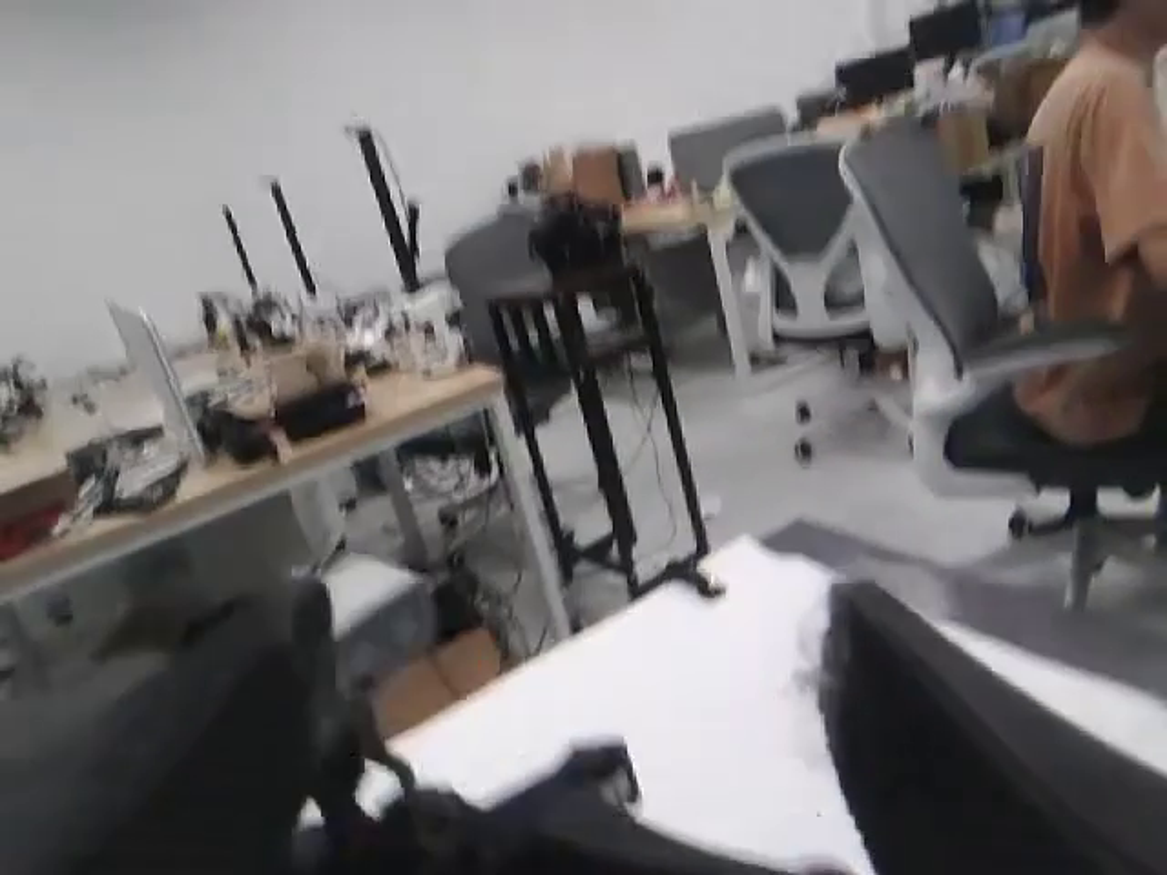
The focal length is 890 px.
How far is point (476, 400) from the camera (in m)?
1.87
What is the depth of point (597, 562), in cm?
260.5
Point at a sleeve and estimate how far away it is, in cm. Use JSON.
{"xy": [1124, 144], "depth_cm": 134.5}
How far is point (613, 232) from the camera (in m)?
2.38
